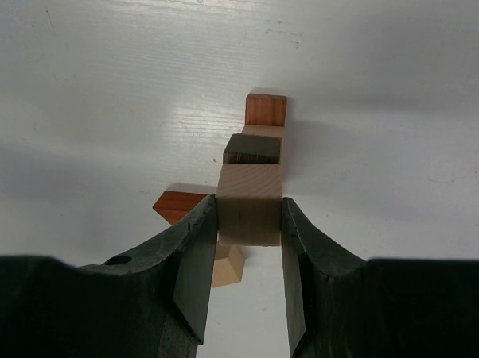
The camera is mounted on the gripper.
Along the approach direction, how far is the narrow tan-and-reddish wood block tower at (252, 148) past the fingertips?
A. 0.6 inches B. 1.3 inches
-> B
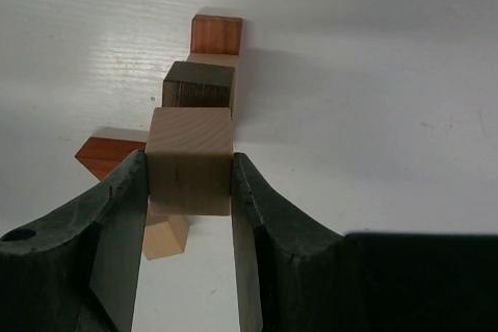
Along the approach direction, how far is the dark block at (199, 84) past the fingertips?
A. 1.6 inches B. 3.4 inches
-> A
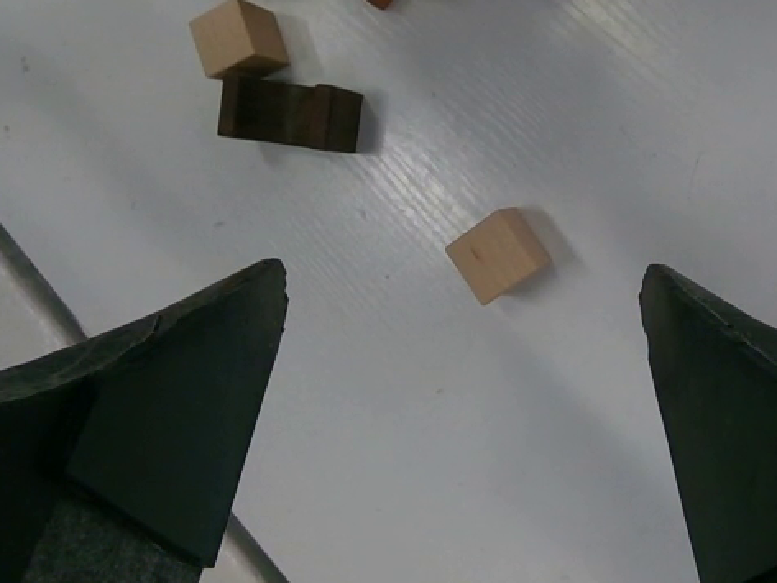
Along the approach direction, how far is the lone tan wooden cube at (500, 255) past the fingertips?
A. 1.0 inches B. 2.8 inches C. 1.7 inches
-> B
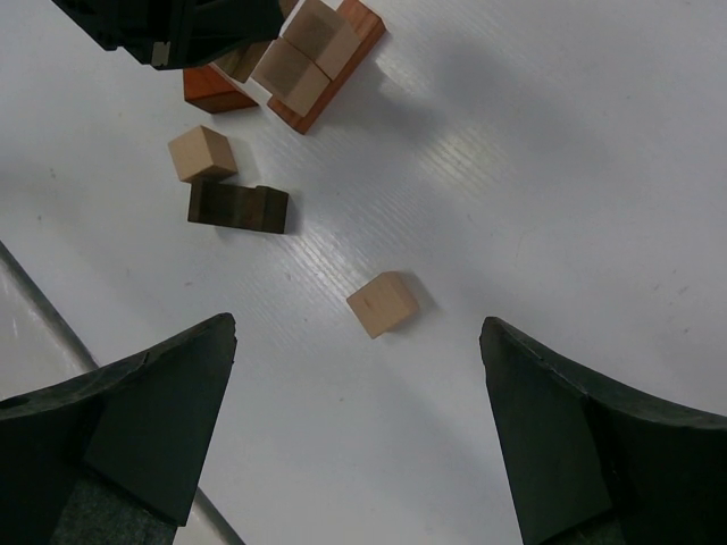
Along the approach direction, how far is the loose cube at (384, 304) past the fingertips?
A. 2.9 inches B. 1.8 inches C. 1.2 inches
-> A
